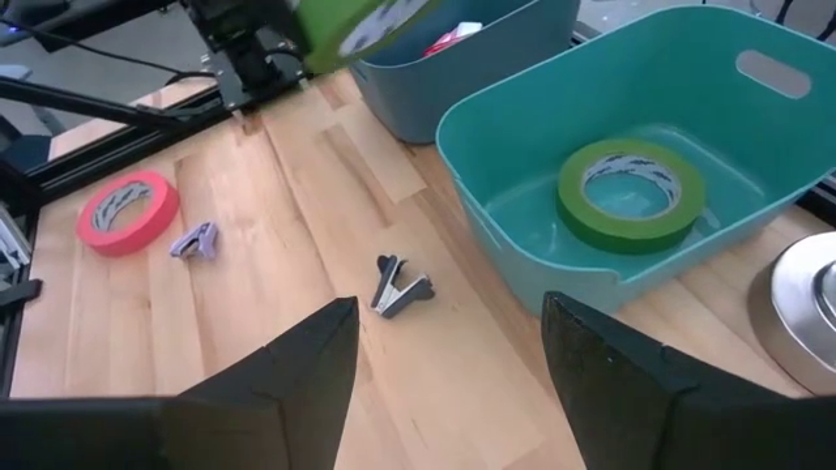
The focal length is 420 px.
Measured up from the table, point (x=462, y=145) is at 0.09m.
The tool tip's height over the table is 0.24m.
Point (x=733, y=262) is 0.00m above the table.
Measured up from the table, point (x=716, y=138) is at 0.02m.
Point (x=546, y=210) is 0.00m above the table.
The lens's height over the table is 0.33m.
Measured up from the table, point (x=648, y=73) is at 0.07m.
